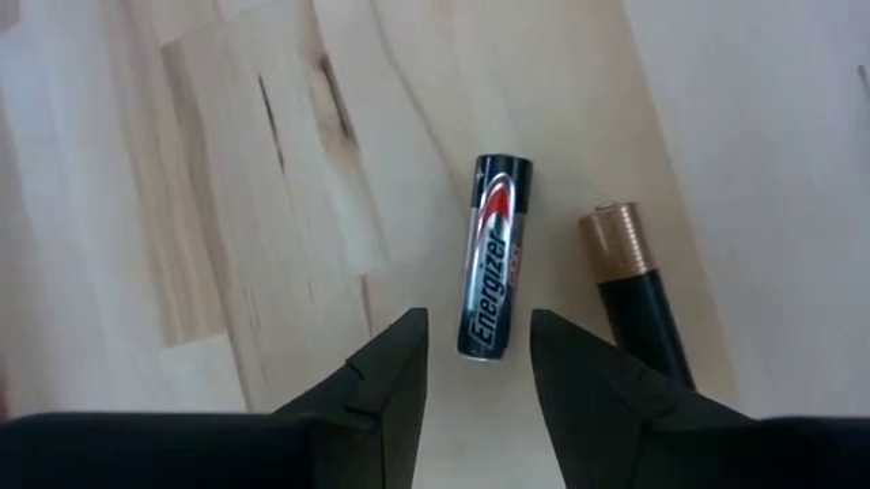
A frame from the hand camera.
**how much up/down does the arm need to go, in the end effector's frame, to face the Energizer battery straight on**
Up 18 millimeters

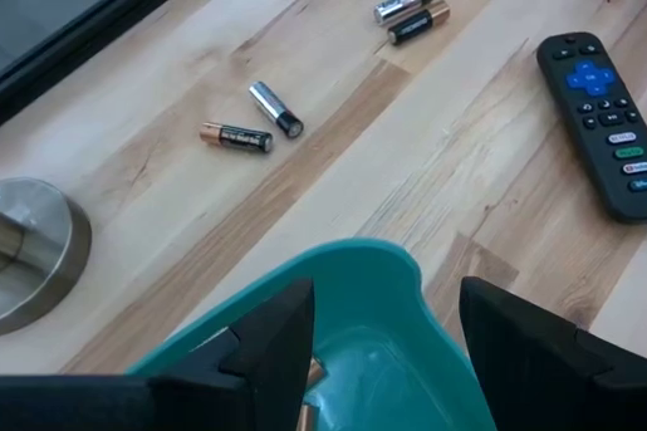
**how much up/down does the arm need to go, in the end effector's frame, to face the remote control straight on
Options: up 32 millimeters | down 32 millimeters**
up 32 millimeters

